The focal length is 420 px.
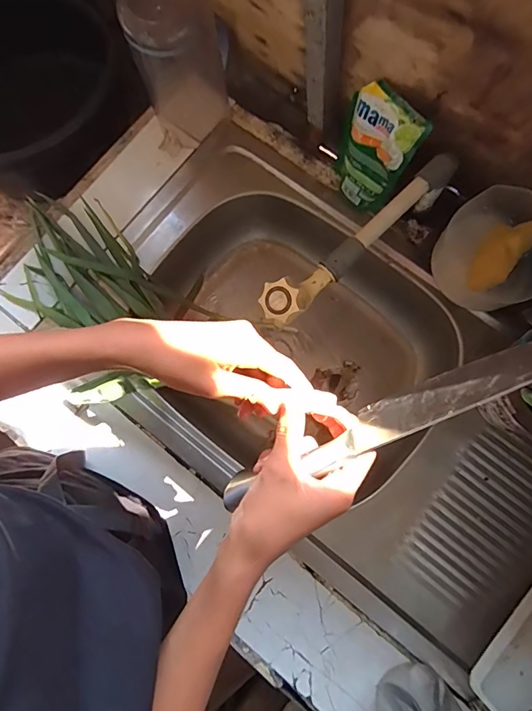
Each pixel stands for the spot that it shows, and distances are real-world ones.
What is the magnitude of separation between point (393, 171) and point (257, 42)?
0.300 metres

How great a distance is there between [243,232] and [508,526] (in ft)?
1.980

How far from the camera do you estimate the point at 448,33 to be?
42.5cm

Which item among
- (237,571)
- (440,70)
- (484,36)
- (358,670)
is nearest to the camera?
(237,571)

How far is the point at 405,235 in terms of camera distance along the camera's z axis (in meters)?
0.652

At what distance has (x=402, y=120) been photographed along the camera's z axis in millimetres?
521

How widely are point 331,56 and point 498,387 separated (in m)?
0.496

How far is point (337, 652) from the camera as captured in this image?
1.754 ft

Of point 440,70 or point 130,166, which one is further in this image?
point 130,166

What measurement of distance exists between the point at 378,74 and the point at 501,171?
0.656ft

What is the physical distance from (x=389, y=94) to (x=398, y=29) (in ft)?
0.243

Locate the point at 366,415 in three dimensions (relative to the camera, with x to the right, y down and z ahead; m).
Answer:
(0.079, 0.047, 0.332)

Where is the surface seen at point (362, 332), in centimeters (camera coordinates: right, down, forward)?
(16.5, -3.9, 72.4)

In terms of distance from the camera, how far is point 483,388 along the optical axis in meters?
0.271

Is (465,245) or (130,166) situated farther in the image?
(130,166)

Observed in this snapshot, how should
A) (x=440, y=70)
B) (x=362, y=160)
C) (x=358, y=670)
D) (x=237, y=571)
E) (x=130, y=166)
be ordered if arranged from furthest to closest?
(x=130, y=166)
(x=362, y=160)
(x=358, y=670)
(x=440, y=70)
(x=237, y=571)

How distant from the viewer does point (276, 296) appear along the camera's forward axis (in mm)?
460

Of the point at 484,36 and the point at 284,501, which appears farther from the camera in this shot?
the point at 484,36

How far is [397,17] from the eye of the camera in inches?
17.37

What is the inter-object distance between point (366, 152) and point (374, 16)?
156 millimetres

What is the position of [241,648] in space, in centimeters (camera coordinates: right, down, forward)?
(-3.2, 37.4, 54.3)

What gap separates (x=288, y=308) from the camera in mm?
458

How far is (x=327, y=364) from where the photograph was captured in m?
0.735
